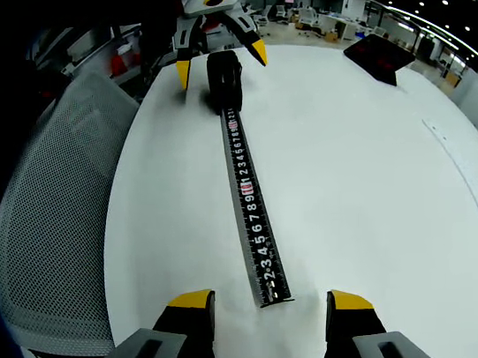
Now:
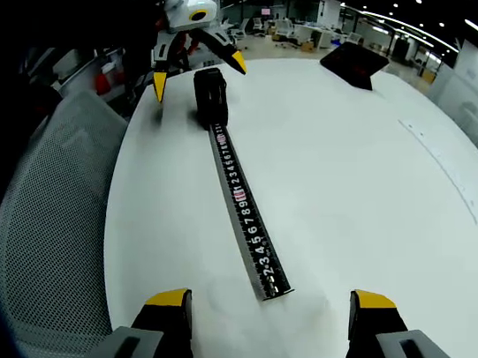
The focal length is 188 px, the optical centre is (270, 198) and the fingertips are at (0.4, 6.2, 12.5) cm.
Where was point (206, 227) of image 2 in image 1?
[209, 221]
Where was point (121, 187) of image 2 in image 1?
[127, 172]
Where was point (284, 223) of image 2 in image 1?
[291, 222]
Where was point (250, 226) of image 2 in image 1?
[255, 223]
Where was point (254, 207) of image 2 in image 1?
[260, 203]
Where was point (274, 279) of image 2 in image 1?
[274, 284]
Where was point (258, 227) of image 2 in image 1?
[263, 226]
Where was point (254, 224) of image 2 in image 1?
[259, 222]
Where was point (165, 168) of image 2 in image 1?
[173, 154]
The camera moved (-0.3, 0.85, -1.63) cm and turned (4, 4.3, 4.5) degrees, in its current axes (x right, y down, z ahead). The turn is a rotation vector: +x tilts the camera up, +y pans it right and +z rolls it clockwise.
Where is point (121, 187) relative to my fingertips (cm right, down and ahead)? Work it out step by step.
In image 1: (127, 172)
Lens distortion: too large to triangulate
Depth by eye ≈ 19.2 cm
Right of the camera ≈ -19.8 cm
Down from the camera ≈ -1.5 cm
From the fingertips = (right, down, depth) - fingertips = (-19.8, -1.5, 19.2) - (0.4, 6.2, 12.5) = (-20.2, -7.7, 6.7) cm
Is that point where the fingertips would close? no
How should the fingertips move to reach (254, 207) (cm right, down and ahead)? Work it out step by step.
In image 1: (260, 203)
Lens distortion: small
With the camera's turn undone = (260, 203) rotated by (-4, -4.3, -4.5) degrees = (247, 218)
Disparity in y = 218 - 207 = 11 px
Pixels from centre = 218 - 198 = 20 px
Depth = (focal length * move down - pixels from centre * move ahead) / disparity = (188 * 0.85 - 20 * (-1.63)) / 11 = (159.8 - (-32.6)) / 11 = 192.4 / 11 = 17.5 cm
Right of the camera = (x - centre x) * depth / focal length = (254 - 270) * 17.5 / 188 = -1.5 cm
Down from the camera = (y - centre y) * depth / focal length = (207 - 198) * 17.5 / 188 = 0.8 cm
From the fingertips = (right, down, depth) - fingertips = (-1.5, 0.8, 17.5) - (0.4, 6.2, 12.5) = (-1.9, -5.4, 5.0) cm
Is that point where the fingertips would close? no
